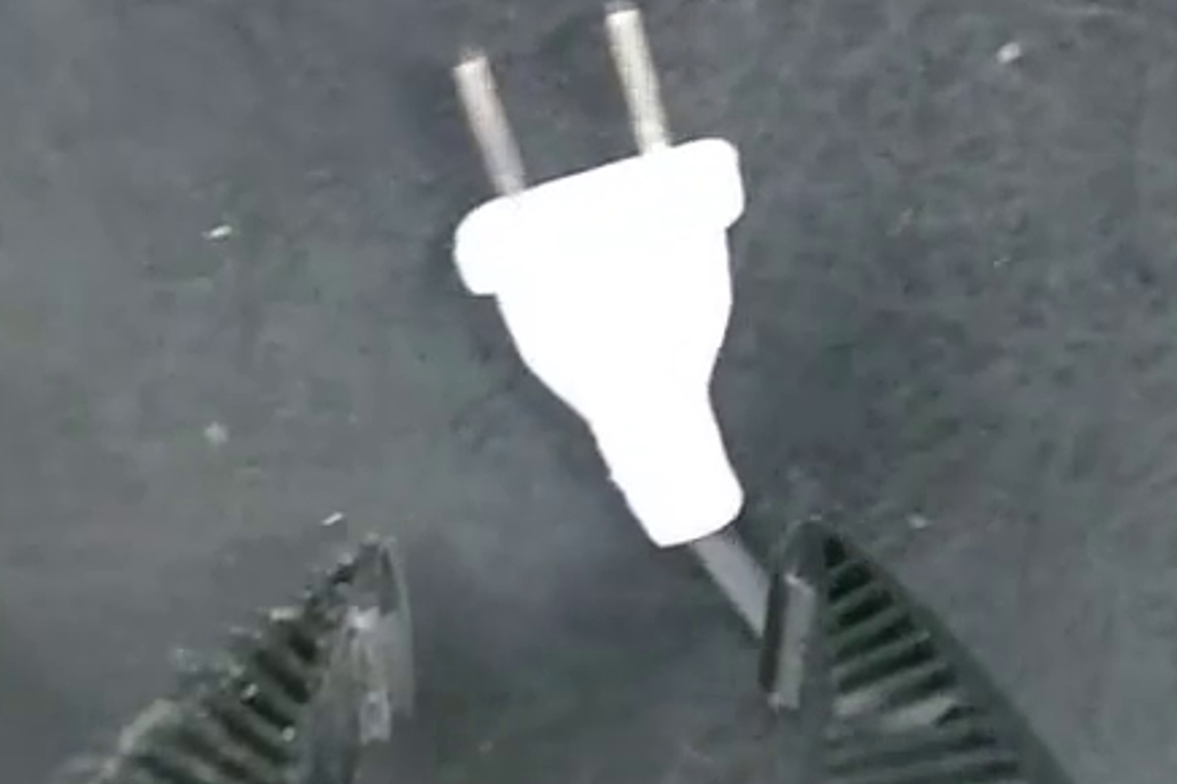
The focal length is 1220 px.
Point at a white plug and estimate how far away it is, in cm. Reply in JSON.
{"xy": [607, 316], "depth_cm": 11.4}
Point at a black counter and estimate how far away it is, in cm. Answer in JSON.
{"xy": [1062, 33], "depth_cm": 10.8}
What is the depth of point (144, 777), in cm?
9.2
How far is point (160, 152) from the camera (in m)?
0.111
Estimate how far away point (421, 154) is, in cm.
11.1
